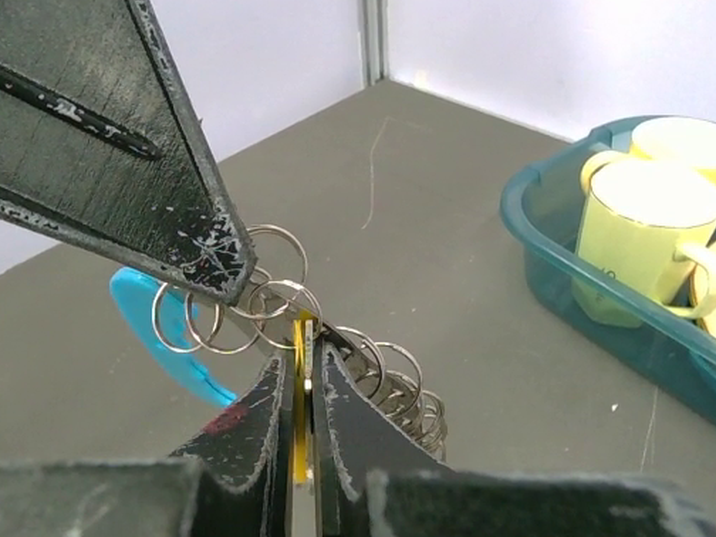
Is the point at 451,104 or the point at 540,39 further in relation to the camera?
the point at 451,104

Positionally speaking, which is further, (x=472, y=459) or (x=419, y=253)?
(x=419, y=253)

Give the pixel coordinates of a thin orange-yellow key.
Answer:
(299, 424)

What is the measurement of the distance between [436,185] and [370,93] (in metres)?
0.256

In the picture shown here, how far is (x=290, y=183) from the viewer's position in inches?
25.25

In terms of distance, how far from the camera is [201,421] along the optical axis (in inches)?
16.11

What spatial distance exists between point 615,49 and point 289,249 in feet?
1.350

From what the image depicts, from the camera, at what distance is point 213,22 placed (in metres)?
0.656

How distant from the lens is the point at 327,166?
66.6cm

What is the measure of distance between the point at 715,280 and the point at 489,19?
47.2cm

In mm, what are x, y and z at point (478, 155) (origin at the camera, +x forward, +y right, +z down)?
(664, 140, -132)

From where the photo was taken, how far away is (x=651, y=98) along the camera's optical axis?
61.3cm

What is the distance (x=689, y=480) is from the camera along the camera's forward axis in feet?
1.177

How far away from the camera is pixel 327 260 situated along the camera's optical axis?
0.538 m

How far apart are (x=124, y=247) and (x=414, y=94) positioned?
2.407 feet

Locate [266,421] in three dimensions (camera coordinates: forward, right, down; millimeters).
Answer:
(93, -16, 26)

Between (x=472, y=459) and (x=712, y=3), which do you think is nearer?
(x=472, y=459)

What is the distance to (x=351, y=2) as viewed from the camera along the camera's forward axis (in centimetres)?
79.2
